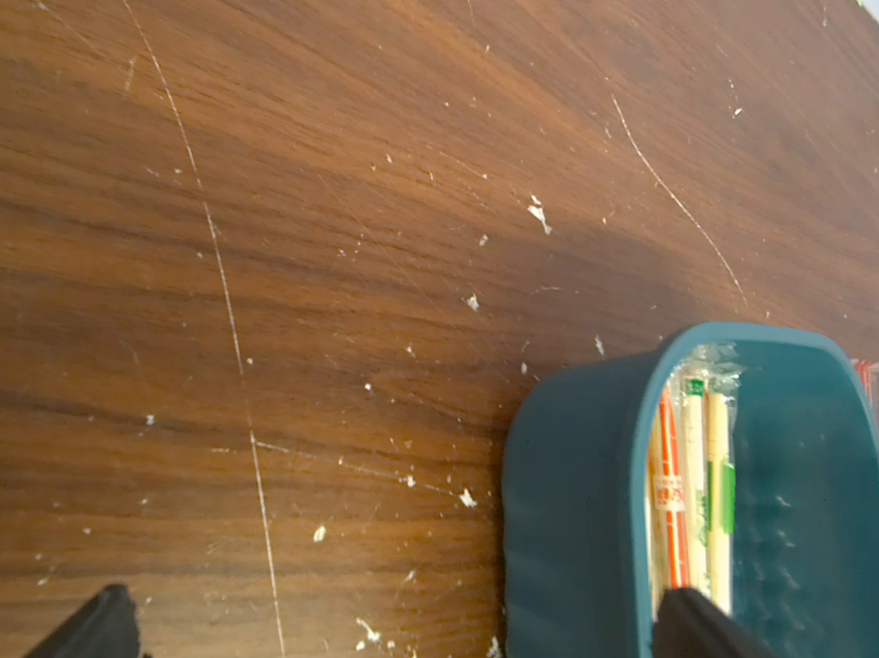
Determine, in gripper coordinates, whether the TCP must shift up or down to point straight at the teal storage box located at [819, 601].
Shift down.
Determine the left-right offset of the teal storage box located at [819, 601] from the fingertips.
Something like 18.2 centimetres right.
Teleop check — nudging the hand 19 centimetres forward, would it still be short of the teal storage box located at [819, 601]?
No.
